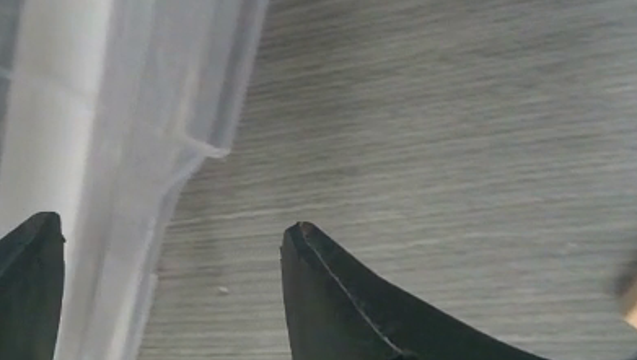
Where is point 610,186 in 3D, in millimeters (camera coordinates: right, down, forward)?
(83, 2, 225)

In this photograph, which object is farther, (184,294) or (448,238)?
(184,294)

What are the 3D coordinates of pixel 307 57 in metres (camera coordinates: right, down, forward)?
(-0.004, -0.040, 0.234)

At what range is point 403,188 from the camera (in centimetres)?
23.9

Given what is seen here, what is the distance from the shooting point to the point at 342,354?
0.314 feet

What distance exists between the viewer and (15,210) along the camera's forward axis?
18.9 cm

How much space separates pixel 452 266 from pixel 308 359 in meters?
0.131

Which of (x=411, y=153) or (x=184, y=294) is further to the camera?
(x=184, y=294)

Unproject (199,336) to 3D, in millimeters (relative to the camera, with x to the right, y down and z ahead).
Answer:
(-47, 61, 274)

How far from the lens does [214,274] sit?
0.867 ft

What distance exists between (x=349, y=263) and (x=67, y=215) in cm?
10.3

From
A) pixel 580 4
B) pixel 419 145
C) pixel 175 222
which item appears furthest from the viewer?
pixel 175 222

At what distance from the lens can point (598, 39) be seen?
21.5cm

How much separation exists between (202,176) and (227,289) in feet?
0.144

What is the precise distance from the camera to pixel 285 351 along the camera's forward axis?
0.266 meters

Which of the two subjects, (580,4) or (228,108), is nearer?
(580,4)

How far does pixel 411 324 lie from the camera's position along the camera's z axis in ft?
0.305

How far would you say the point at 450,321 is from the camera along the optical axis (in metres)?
0.097

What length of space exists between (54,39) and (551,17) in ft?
0.462

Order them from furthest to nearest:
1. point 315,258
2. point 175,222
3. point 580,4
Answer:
point 175,222 → point 580,4 → point 315,258

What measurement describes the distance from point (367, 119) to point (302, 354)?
0.124m

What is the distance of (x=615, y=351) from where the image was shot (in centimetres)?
23.8
